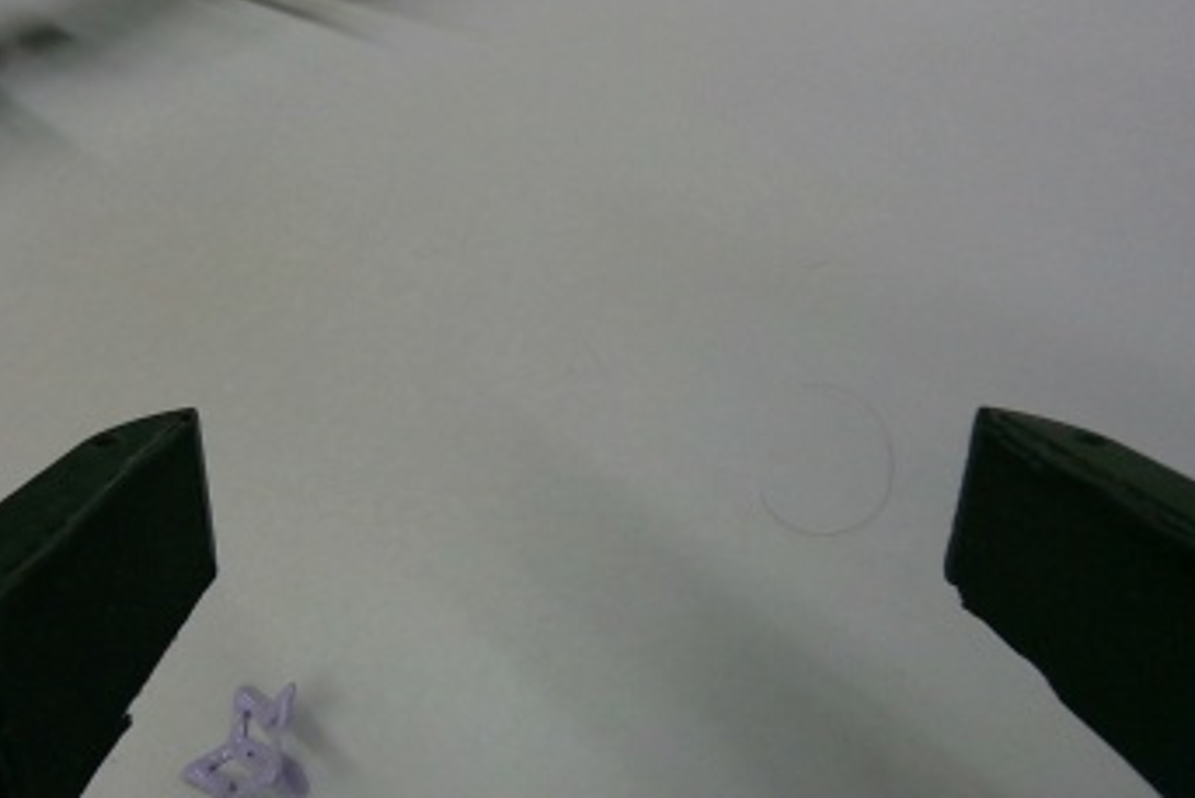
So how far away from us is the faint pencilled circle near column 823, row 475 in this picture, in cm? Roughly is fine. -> 16 centimeters.
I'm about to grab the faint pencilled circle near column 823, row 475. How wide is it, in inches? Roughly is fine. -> 1 inch.
